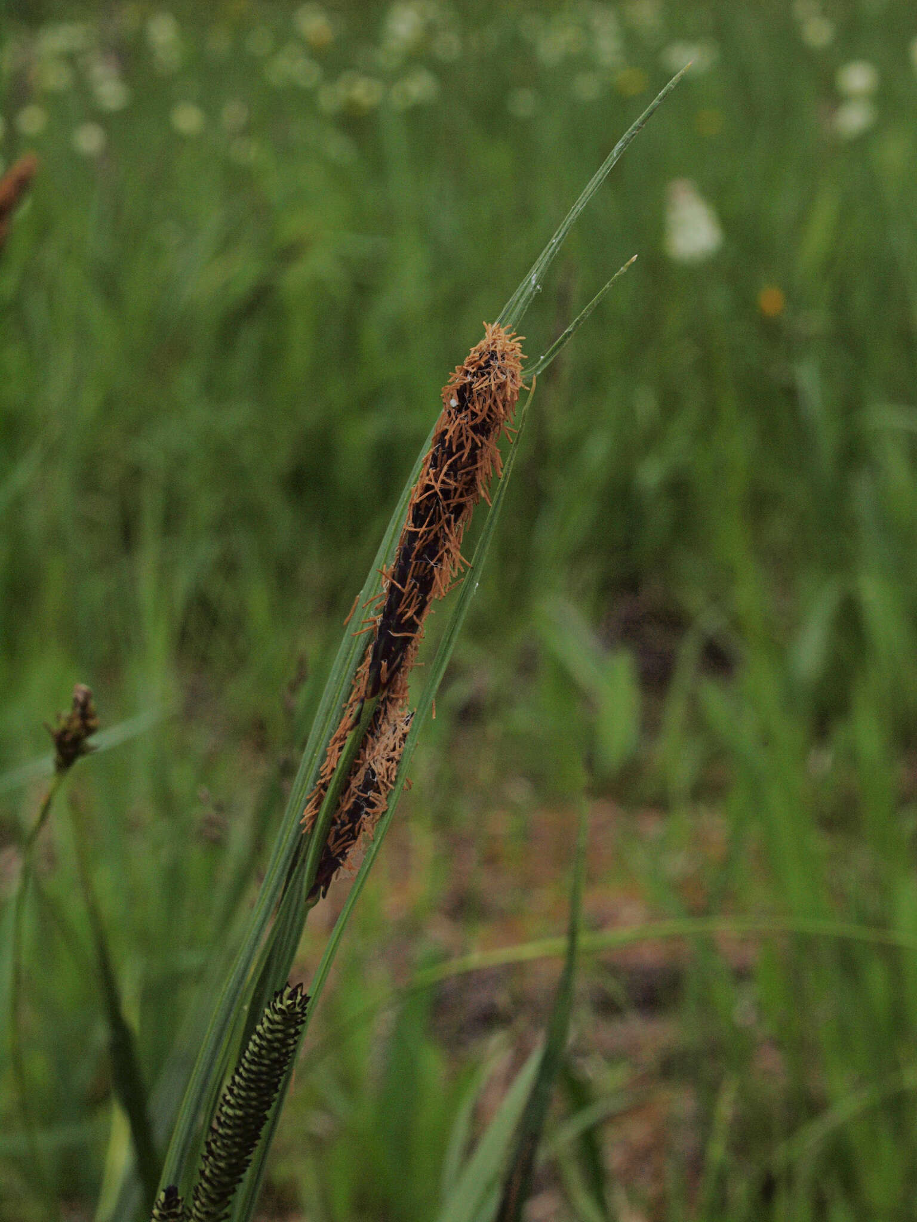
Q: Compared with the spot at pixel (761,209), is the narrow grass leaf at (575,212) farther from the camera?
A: No
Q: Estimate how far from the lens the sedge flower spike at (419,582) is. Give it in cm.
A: 12.0cm
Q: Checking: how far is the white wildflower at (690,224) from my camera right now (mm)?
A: 634mm
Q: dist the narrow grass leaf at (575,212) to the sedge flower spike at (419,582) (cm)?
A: 2.7cm
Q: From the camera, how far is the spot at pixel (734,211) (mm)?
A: 800mm
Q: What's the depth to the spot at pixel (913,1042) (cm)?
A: 30.3cm
